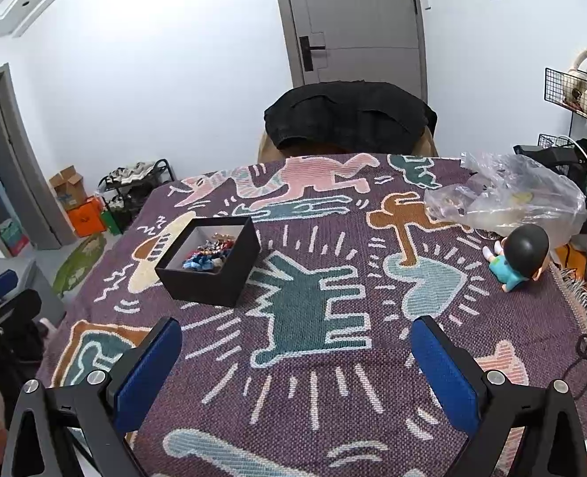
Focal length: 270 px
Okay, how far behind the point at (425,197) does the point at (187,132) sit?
1.34 m
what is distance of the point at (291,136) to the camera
0.70 m
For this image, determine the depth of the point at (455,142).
1.26 m
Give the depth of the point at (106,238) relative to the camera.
2.04 m
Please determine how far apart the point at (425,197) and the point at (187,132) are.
1.78 m
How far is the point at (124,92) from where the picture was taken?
1.51 m
